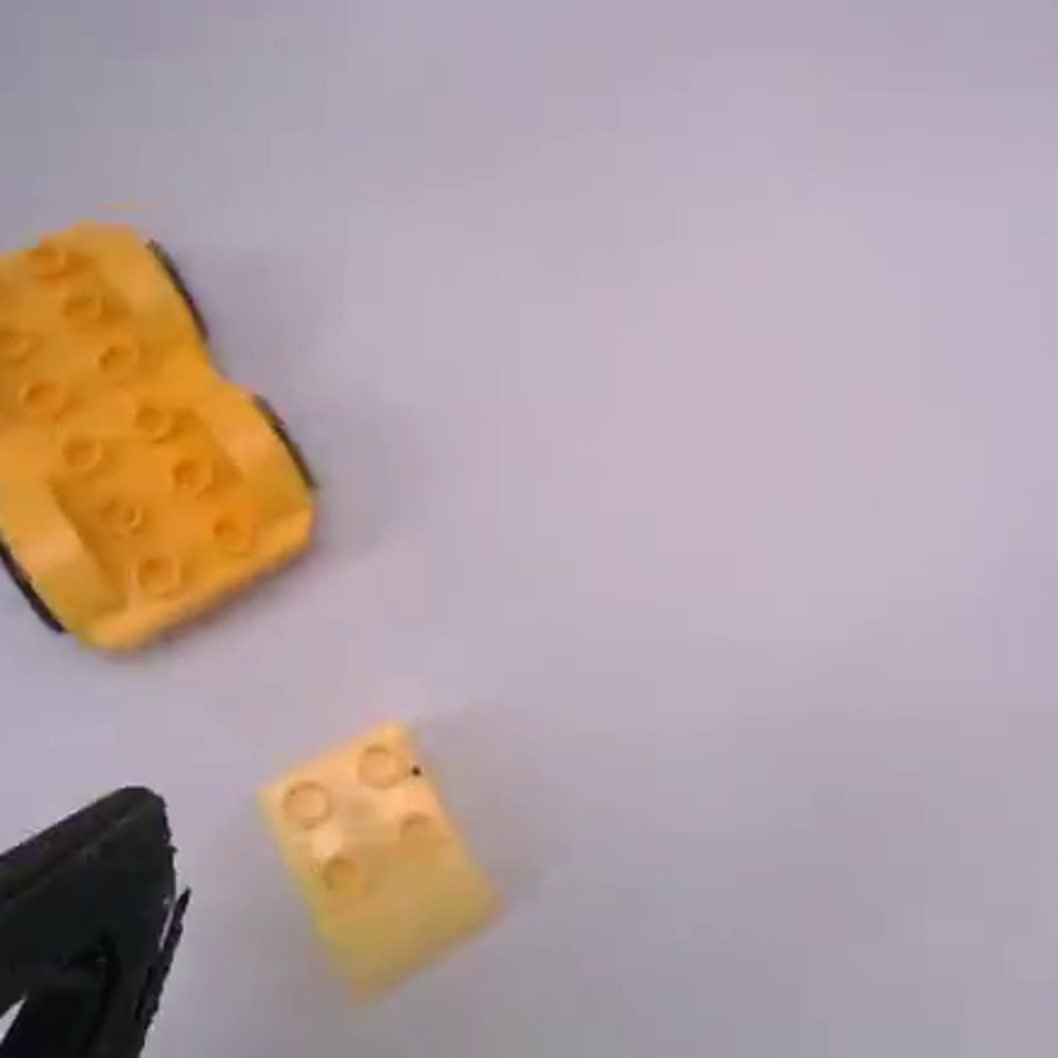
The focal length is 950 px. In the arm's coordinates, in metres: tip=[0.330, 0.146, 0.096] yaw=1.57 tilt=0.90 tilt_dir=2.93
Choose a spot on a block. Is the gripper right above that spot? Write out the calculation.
Block: pixel (384, 871)
Going straight down, the gripper lands at: (487, 877)
Offset right in the picture ≈ -0.022 m
Offset up in the picture ≈ 0.001 m
Picture right, in the arm's axes = (cos(yaw), sin(yaw)) = (cos(1.57), sin(1.57)) = (0.001, 1.000)
Picture up, in the arm's axes = (-sin(yaw), cos(yaw)) = (-1.000, 0.001)
Move = offset right × picture right + offset up × picture up = -0.022 × (0.001, 1.000) + 0.001 × (-1.000, 0.001) = (-0.001, -0.022) m
New position = tip + move = (0.330, 0.146) + (-0.001, -0.022) = (0.329, 0.124) m
Length of the move = √((-0.001)² + (-0.022)²) = 0.022 m
Lined up (within 0.02 m)? 0.022 ≥ 0.02, so no
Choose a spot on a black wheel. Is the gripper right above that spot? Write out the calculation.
Black wheel: pixel (8, 562)
Going straight down, the gripper lands at: (487, 877)
Offset right in the picture ≈ -0.104 m
Offset up in the picture ≈ 0.059 m
Picture right, in the arm's axes = (cos(yaw), sin(yaw)) = (cos(1.57), sin(1.57)) = (0.001, 1.000)
Picture up, in the arm's axes = (-sin(yaw), cos(yaw)) = (-1.000, 0.001)
Move = offset right × picture right + offset up × picture up = -0.104 × (0.001, 1.000) + 0.059 × (-1.000, 0.001) = (-0.059, -0.104) m
New position = tip + move = (0.330, 0.146) + (-0.059, -0.104) = (0.271, 0.042) m
Length of the move = √((-0.059)² + (-0.104)²) = 0.120 m
Lined up (within 0.02 m)? 0.120 ≥ 0.02, so no
